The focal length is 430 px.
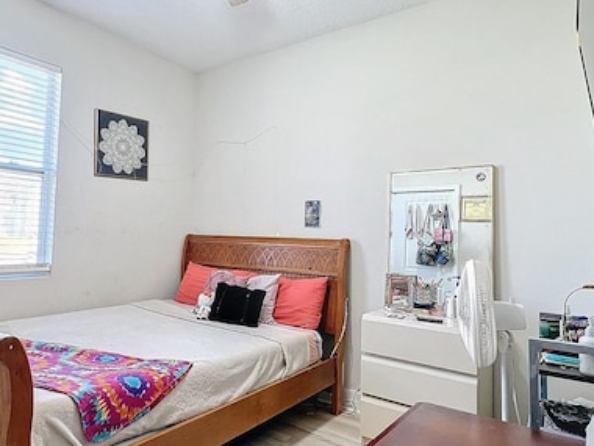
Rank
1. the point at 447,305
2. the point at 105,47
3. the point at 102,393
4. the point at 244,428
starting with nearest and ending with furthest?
the point at 102,393 → the point at 244,428 → the point at 447,305 → the point at 105,47

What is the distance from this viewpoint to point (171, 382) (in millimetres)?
1844

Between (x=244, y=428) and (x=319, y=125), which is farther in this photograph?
(x=319, y=125)

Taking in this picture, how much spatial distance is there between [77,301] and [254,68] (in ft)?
8.23

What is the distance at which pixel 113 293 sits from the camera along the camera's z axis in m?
3.40

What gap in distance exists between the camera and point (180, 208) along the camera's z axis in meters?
4.06

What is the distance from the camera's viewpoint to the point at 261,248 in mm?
3578

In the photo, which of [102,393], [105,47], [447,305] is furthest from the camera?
[105,47]

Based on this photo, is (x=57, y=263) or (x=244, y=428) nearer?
(x=244, y=428)

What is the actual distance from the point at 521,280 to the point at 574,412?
986 mm

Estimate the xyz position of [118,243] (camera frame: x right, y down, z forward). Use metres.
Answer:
(-1.52, 0.17, 3.43)

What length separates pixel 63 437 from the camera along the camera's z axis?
142 cm

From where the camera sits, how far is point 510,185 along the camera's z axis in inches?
109

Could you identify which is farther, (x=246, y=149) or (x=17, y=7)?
(x=246, y=149)

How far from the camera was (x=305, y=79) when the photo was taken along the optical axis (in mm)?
3580

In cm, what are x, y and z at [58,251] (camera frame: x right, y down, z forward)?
(-179, 21, 299)

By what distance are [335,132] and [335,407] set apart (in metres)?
2.04

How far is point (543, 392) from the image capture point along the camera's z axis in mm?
1632

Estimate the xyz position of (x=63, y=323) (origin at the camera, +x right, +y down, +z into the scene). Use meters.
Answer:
(-1.55, 0.66, 2.63)

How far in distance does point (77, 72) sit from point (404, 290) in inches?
114

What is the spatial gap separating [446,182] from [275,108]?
156 centimetres

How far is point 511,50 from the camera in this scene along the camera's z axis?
2822 mm

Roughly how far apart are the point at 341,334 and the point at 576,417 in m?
1.58
